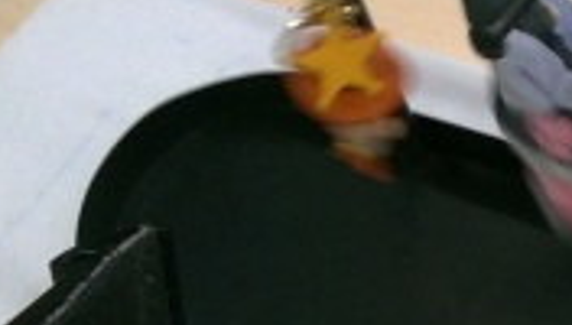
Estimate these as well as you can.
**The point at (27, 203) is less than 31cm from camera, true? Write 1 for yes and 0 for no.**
0

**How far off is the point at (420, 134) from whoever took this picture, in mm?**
345mm

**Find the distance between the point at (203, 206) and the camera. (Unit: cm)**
40.0cm

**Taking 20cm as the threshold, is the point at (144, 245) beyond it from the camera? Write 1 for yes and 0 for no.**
0

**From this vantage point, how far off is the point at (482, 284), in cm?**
31.2cm

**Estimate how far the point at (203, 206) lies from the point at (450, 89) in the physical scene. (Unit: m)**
0.149m

